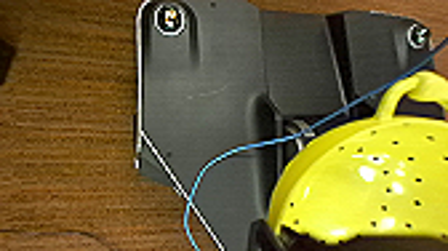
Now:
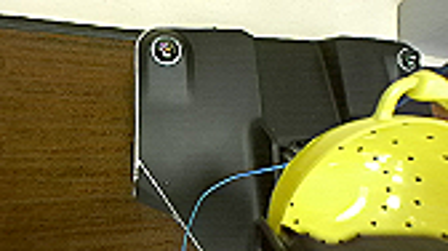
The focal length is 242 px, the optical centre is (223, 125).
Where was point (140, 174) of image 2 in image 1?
[142, 146]
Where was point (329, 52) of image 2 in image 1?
[336, 26]
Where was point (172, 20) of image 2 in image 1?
out of view
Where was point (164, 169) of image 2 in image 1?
[166, 139]
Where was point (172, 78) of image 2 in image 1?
[175, 50]
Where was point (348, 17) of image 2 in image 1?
out of view
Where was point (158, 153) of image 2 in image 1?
[161, 125]
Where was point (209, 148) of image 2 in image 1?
[212, 121]
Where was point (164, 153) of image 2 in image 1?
[166, 125]
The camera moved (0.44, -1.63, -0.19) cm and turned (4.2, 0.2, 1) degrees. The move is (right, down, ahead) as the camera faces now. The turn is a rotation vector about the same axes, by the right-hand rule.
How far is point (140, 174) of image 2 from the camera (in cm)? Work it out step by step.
Same point in image 1: (142, 146)
Lens distortion: small
Corrected for the turn = (142, 146) rotated by (-4.2, -0.2, -1) degrees = (141, 165)
Shift in y = 165 - 174 = -9 px, too small to triangulate
Depth ≈ 40.5 cm
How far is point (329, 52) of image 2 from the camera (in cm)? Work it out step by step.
Same point in image 1: (336, 26)
Lens distortion: small
Corrected for the turn = (336, 26) rotated by (-4.2, -0.2, -1) degrees = (330, 44)
Shift in y = 44 - 52 = -8 px, too small to triangulate
Depth ≈ 55.1 cm
